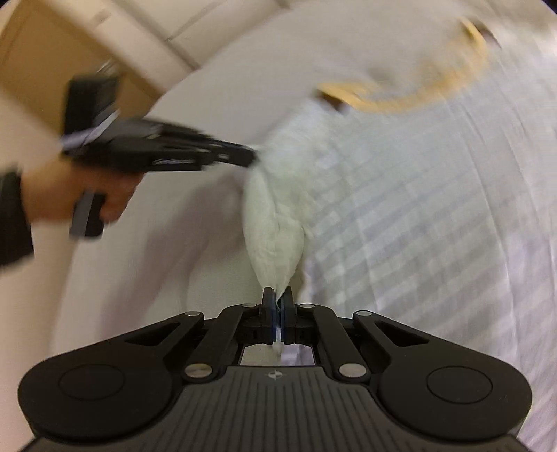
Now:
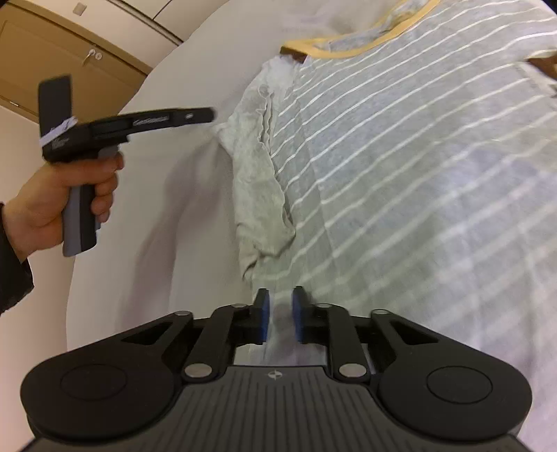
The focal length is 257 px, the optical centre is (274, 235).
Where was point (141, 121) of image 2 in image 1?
moved
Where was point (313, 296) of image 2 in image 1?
hidden
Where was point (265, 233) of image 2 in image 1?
hidden
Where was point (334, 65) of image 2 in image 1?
[377, 120]
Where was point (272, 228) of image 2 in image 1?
hidden
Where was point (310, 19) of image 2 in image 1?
[345, 61]
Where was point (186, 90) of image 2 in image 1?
[200, 121]
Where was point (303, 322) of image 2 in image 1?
on the gripper
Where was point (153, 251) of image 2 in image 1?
[150, 301]
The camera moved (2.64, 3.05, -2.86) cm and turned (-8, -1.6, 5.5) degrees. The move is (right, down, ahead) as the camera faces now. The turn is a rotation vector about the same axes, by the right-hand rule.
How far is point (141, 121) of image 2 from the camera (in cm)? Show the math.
Same point in image 1: it moved, so can't triangulate
Depth by eye ≈ 19.6 cm
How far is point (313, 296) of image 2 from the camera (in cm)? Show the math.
Same point in image 1: hidden, so can't triangulate
Depth by eye ≈ 15.4 cm
